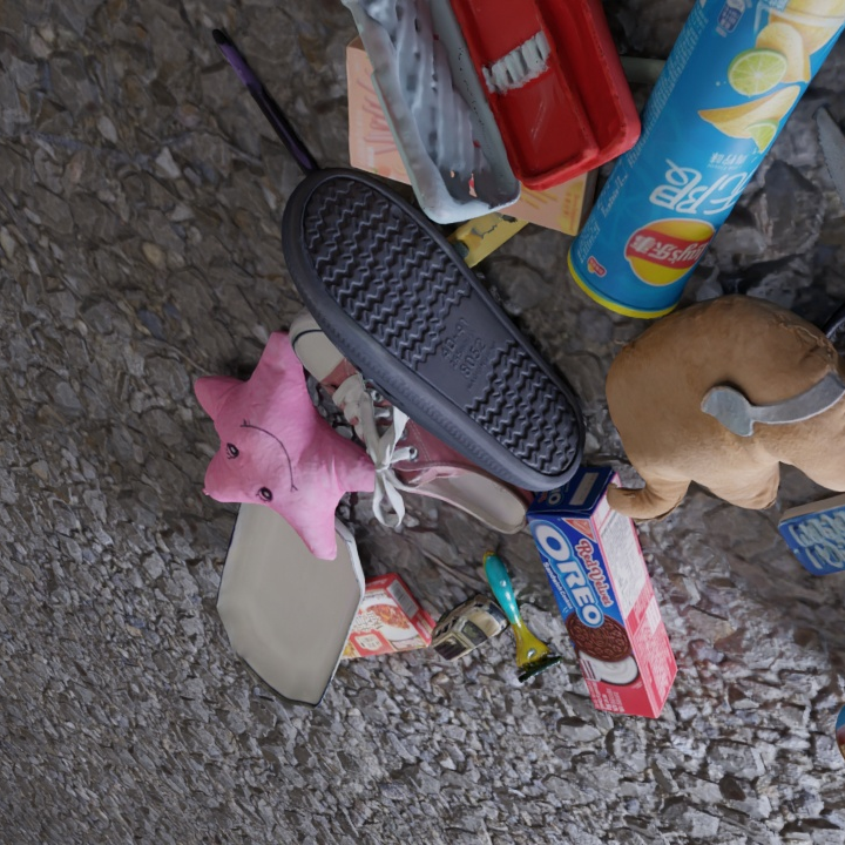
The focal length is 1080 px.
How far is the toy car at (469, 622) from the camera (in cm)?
96.1
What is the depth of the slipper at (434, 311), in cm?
72.4
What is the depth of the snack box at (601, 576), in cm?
81.9
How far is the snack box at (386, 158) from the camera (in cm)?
64.0
